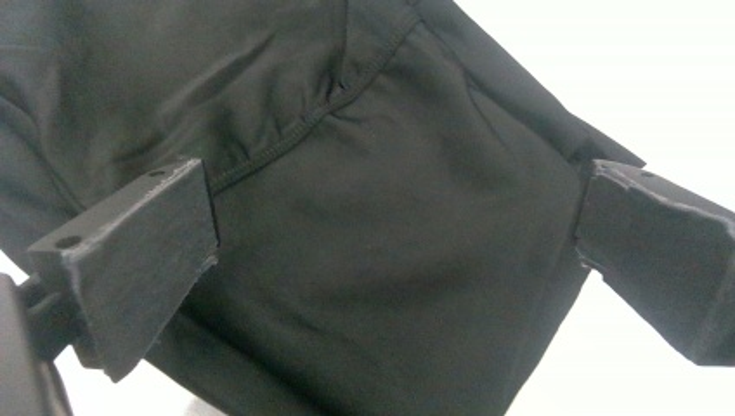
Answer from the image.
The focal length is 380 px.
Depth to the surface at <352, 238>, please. ~12.7 cm
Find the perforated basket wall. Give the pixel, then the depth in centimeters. Not in view
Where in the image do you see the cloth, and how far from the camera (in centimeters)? <390, 260>, 12.4 cm
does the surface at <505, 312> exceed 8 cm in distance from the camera Yes
